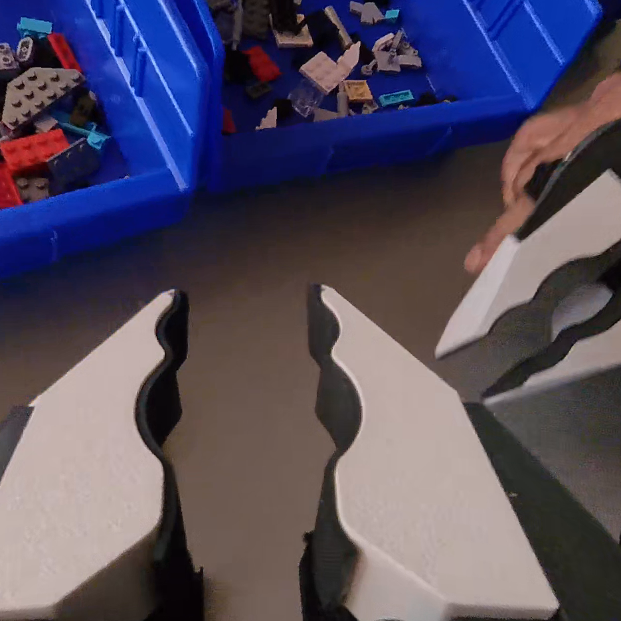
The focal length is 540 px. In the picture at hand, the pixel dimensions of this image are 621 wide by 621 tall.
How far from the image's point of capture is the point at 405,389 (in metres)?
0.099

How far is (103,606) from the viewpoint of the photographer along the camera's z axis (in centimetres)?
6.0

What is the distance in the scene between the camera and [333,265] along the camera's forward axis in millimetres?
314

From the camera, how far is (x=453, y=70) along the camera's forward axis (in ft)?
1.233

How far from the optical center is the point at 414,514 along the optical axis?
74 millimetres

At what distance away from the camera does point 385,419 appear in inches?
3.58

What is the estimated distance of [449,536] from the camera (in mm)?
71

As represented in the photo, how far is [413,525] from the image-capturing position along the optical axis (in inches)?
2.86
